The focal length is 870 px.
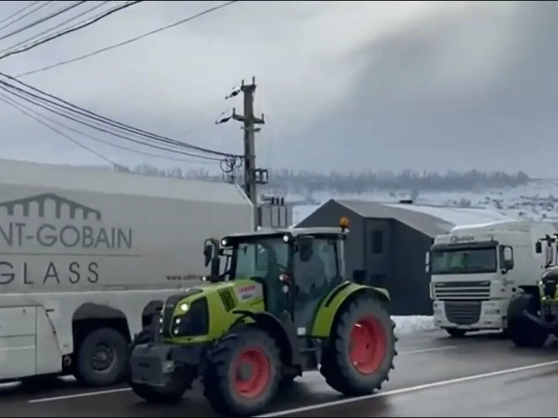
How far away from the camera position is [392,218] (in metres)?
35.8

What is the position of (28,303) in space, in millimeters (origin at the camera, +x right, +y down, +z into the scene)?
(-3634, 1372, 12770)

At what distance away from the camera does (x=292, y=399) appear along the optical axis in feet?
37.8

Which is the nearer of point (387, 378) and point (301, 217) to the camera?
point (387, 378)

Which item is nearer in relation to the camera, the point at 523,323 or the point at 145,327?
the point at 145,327

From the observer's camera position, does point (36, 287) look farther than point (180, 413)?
Yes

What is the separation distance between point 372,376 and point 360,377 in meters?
0.28

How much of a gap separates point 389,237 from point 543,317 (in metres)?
18.5

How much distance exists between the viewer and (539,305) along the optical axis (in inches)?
717

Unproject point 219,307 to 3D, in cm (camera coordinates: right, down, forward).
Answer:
(-73, 121, 1067)

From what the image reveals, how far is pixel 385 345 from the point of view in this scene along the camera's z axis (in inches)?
478

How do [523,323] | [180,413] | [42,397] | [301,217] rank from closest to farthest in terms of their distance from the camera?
[180,413] < [42,397] < [523,323] < [301,217]

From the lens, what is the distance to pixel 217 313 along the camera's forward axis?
10.6 m

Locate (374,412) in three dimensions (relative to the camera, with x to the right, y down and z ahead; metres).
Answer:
(1.13, 2.40, 10.28)

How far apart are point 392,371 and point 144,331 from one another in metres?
4.62

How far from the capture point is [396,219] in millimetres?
35692

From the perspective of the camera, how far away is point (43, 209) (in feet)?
44.0

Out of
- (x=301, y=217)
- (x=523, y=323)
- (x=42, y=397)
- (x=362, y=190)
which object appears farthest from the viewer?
(x=301, y=217)

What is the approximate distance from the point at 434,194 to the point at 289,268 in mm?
22294

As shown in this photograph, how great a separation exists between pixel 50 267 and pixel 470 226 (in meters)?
12.0

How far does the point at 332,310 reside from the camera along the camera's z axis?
11.4m

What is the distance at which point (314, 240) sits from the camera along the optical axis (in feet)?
37.9

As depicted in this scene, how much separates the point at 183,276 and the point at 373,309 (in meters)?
4.35
